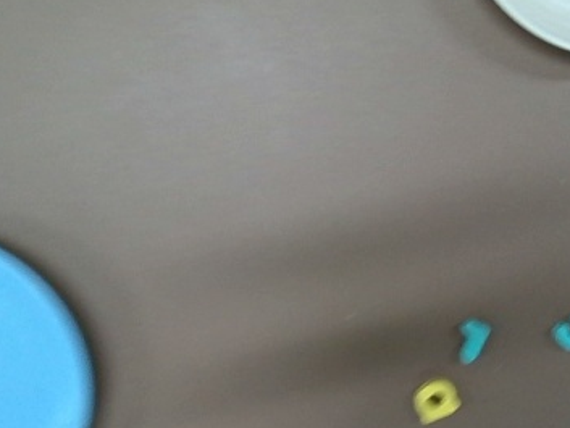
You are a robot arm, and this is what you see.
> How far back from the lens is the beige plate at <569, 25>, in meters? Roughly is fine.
0.37 meters
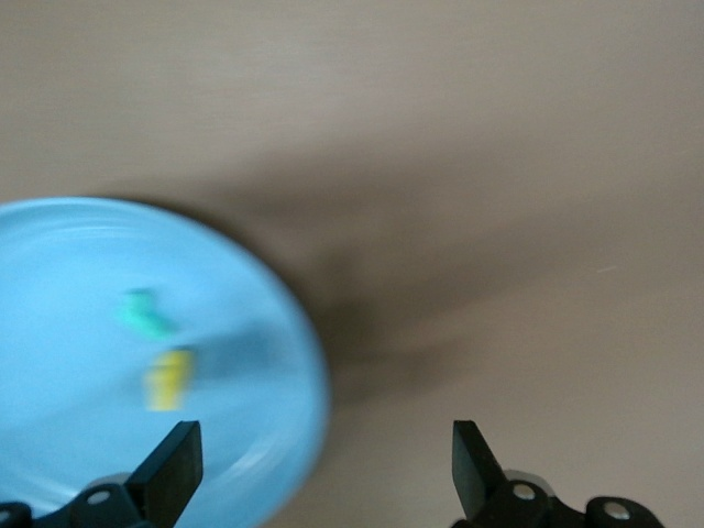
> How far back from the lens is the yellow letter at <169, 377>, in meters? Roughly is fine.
0.21 meters
